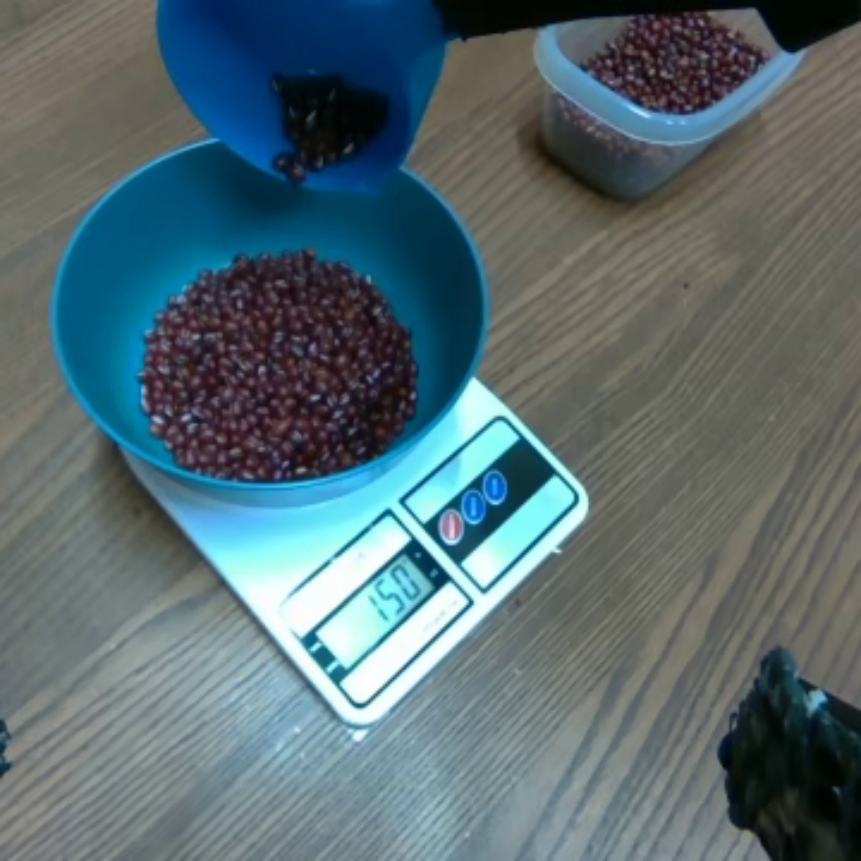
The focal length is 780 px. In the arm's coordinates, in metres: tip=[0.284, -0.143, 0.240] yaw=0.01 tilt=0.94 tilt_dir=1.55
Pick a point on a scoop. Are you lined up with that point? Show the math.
Scoop: pixel (237, 44)
Spot straight below the gripper: (346, 801)
Gap right in the picture ≈ -0.044 m
Gap up in the picture ≈ 0.213 m
Picture right, in the arm's axes = (cos(yaw), sin(yaw)) = (cos(0.01), sin(0.01)) = (1.000, 0.010)
Picture up, in the arm's axes = (-sin(yaw), cos(yaw)) = (-0.010, 1.000)
Move = gap right × picture right + gap up × picture up = -0.044 × (1.000, 0.010) + 0.213 × (-0.010, 1.000) = (-0.046, 0.213) m
New position = tip + move = (0.284, -0.143) + (-0.046, 0.213) = (0.238, 0.070) m
Distance to move = √((-0.046)² + 0.213²) = 0.218 m
Lined up (within 0.02 m)? 0.218 ≥ 0.02, so no
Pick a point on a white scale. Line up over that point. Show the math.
White scale: pixel (369, 572)
Spot straight below the gripper: (346, 801)
Gap right in the picture ≈ 0.008 m
Gap up in the picture ≈ 0.090 m
Picture right, in the arm's axes = (cos(yaw), sin(yaw)) = (cos(0.01), sin(0.01)) = (1.000, 0.010)
Picture up, in the arm's axes = (-sin(yaw), cos(yaw)) = (-0.010, 1.000)
Move = gap right × picture right + gap up × picture up = 0.008 × (1.000, 0.010) + 0.090 × (-0.010, 1.000) = (0.007, 0.090) m
New position = tip + move = (0.284, -0.143) + (0.007, 0.090) = (0.291, -0.053) m
Distance to move = √(0.007² + 0.090²) = 0.090 m
Lined up to begin with (within 0.02 m)? 0.090 ≥ 0.02, so no
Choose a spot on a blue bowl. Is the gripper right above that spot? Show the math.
Blue bowl: pixel (199, 211)
Spot straight below the gripper: (346, 801)
Gap right in the picture ≈ -0.074 m
Gap up in the picture ≈ 0.238 m
Picture right, in the arm's axes = (cos(yaw), sin(yaw)) = (cos(0.01), sin(0.01)) = (1.000, 0.010)
Picture up, in the arm's axes = (-sin(yaw), cos(yaw)) = (-0.010, 1.000)
Move = gap right × picture right + gap up × picture up = -0.074 × (1.000, 0.010) + 0.238 × (-0.010, 1.000) = (-0.076, 0.237) m
New position = tip + move = (0.284, -0.143) + (-0.076, 0.237) = (0.208, 0.094) m
Distance to move = √((-0.076)² + 0.237²) = 0.249 m
Lined up (within 0.02 m)? 0.249 ≥ 0.02, so no
